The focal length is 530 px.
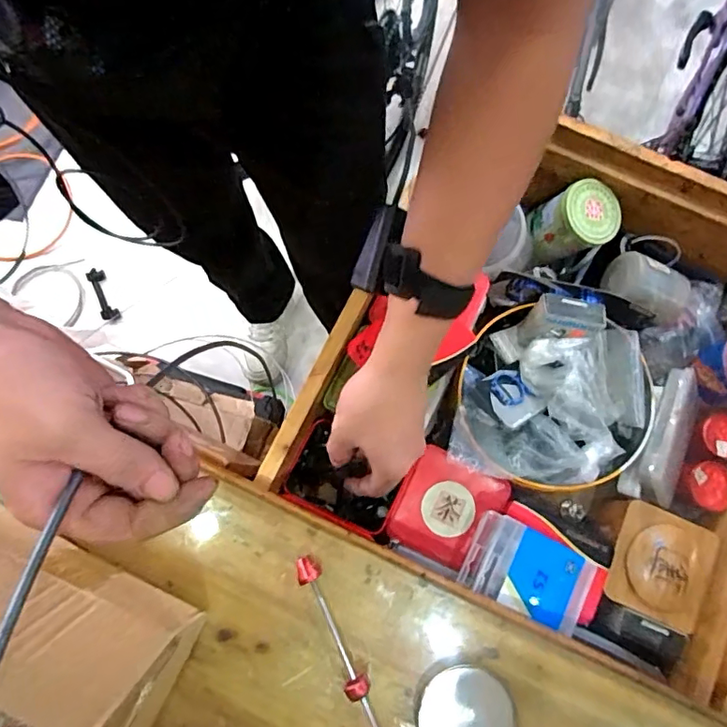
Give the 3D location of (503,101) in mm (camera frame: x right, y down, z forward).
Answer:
(83, -155, 305)

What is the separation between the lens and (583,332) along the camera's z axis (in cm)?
50.0

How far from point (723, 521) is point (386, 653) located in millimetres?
368

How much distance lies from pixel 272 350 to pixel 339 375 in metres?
0.76

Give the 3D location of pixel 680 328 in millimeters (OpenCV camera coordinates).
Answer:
(340, -38, 544)

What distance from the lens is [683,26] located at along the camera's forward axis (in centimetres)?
157.5

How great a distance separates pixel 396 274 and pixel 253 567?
9.52 inches

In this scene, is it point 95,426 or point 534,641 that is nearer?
point 95,426

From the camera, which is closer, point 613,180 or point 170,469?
point 170,469

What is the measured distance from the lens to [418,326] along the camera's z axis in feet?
1.21

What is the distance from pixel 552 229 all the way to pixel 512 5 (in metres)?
0.30

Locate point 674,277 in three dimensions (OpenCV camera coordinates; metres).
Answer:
(0.315, -0.087, 0.515)

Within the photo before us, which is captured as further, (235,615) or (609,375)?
(609,375)

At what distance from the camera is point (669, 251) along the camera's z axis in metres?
0.57

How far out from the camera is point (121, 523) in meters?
0.26

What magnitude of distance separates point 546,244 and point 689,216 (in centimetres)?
13.9

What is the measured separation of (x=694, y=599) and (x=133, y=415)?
509 mm

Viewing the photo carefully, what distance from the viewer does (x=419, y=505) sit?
1.664 feet

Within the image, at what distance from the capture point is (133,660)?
27.6 centimetres

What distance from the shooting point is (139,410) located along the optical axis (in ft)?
0.90

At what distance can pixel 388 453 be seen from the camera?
0.41 m

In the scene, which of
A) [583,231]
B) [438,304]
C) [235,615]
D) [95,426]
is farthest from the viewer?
[583,231]

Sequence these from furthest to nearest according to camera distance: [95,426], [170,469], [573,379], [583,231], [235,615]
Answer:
[583,231] → [573,379] → [235,615] → [170,469] → [95,426]
